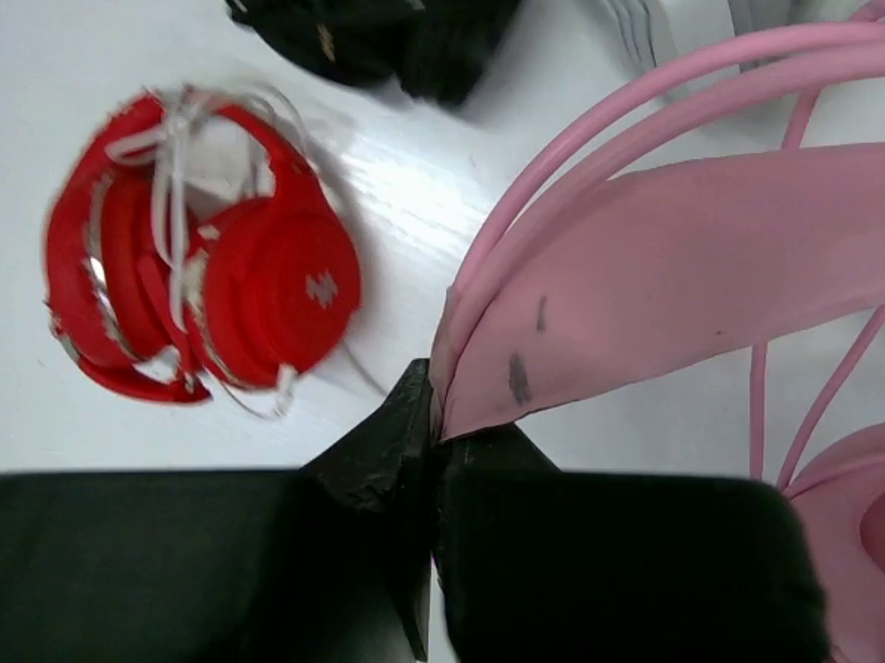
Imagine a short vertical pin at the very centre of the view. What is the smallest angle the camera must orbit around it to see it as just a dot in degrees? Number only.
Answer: 14
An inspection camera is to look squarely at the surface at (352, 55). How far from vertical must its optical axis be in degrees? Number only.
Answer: 55
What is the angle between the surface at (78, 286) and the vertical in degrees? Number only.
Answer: 83
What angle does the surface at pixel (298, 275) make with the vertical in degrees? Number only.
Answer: 34
